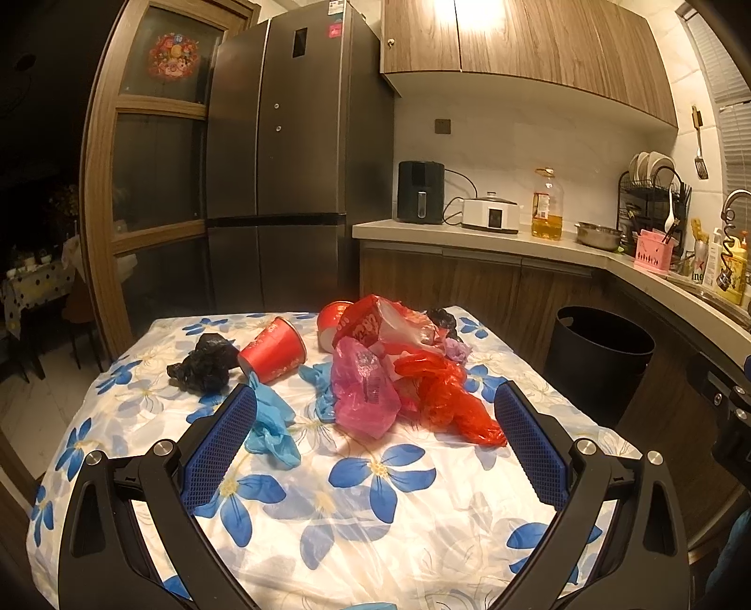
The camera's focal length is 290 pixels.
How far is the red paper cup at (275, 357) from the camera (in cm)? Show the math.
True size: about 6.5 cm
Opposite edges: (256, 337), (289, 371)
Size in pixels = sqrt((289 - 256)^2 + (371 - 337)^2) = 47 px
Distance = focal length * true size / size in pixels = 290 * 6.5 / 47 = 40.1 cm
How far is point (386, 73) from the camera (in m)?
1.010
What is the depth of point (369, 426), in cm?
26.7
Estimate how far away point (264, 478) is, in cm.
22.3
